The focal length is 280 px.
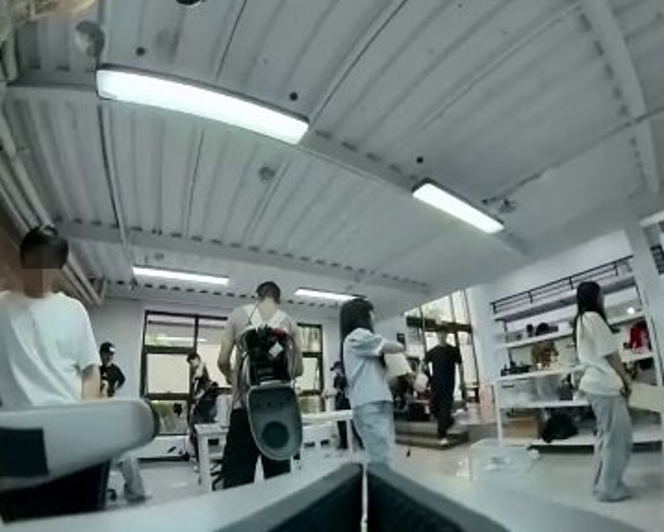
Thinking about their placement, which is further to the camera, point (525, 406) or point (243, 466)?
point (525, 406)

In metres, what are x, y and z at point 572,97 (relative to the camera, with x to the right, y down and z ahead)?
(1.799, -1.432, 1.652)

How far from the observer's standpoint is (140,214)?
2.924m

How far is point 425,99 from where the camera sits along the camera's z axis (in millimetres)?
1919

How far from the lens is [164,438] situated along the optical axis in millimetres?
3842

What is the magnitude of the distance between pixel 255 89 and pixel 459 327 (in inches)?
242.72

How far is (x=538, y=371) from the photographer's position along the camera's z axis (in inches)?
108.22

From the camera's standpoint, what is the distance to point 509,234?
140.63 inches

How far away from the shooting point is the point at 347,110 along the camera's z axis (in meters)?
2.037

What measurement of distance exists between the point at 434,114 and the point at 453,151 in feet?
1.498

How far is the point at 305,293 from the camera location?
4.373m

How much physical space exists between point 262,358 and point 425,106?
6.952ft

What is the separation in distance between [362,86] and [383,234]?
6.621 feet

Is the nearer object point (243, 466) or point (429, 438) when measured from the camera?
point (243, 466)

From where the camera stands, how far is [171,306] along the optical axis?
498.8 cm

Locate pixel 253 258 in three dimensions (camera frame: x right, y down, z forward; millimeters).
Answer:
(-1069, -117, 3806)

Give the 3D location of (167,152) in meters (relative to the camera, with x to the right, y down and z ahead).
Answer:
(-1.401, -1.009, 2.258)

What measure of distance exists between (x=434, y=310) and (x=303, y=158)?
500.5 cm

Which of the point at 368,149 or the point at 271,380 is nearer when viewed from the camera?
the point at 271,380

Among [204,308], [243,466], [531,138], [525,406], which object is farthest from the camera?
[204,308]

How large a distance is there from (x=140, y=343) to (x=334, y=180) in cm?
441.0

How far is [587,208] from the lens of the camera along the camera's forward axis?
112.61 inches

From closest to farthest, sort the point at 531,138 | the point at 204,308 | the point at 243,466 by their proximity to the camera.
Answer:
the point at 243,466, the point at 531,138, the point at 204,308
